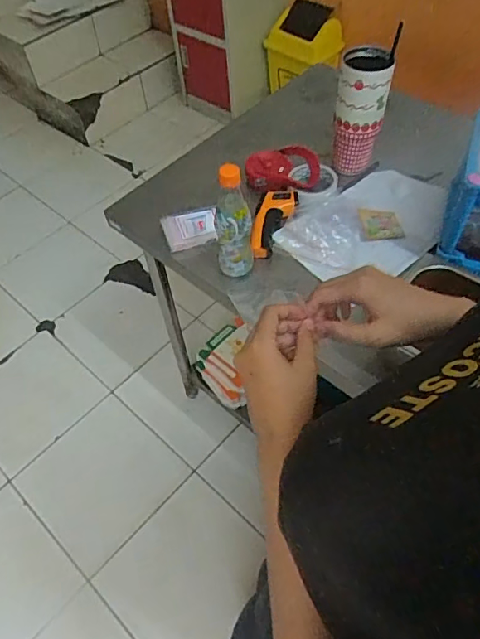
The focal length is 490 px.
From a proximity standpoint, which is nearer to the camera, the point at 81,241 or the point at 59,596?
the point at 59,596

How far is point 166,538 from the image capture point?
138.9 centimetres

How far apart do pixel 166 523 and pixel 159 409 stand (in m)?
0.402

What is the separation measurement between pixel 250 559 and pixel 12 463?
2.793 feet

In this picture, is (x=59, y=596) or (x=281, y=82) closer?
(x=59, y=596)

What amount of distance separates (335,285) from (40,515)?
138.7 centimetres

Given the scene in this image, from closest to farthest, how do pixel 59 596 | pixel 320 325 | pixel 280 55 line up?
pixel 320 325 → pixel 59 596 → pixel 280 55

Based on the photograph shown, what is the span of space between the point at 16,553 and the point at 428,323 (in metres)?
1.446

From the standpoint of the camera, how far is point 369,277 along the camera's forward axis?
467mm

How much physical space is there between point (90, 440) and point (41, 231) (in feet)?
3.633

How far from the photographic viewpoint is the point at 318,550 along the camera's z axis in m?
0.287

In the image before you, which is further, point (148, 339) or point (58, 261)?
point (58, 261)

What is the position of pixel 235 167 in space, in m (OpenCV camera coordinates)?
(-0.007, -0.217, 0.705)

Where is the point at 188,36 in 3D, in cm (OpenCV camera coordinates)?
(-25.3, -139.3, 242.3)

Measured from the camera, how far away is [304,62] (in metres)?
2.326

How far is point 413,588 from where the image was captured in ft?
0.851

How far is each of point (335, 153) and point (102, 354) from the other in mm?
1140

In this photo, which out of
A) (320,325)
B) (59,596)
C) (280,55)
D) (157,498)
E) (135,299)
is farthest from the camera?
(280,55)

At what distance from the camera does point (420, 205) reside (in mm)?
936

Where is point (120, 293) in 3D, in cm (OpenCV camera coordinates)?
(-47.1, -10.2, 194.3)

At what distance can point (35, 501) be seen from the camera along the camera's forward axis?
4.962 feet

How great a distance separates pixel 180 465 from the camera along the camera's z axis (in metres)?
1.610

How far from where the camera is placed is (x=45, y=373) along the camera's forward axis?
182.6 cm
